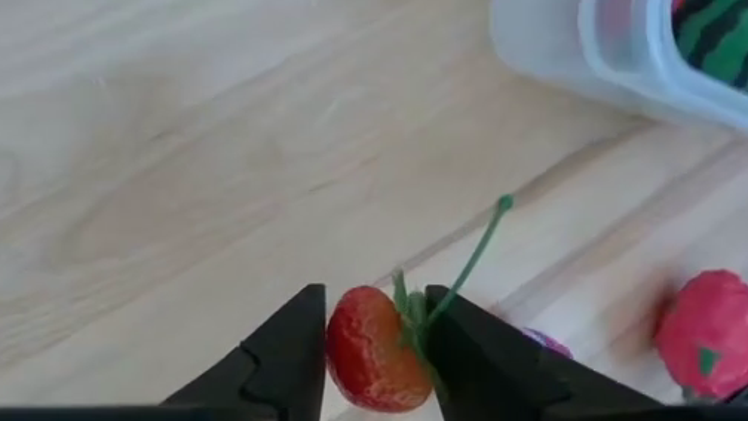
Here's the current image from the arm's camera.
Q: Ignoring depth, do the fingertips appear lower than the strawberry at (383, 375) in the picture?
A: nope
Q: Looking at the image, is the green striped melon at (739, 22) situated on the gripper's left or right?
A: right
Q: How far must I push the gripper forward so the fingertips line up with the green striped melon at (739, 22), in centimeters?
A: 9.7
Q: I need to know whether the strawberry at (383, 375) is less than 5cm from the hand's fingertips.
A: yep
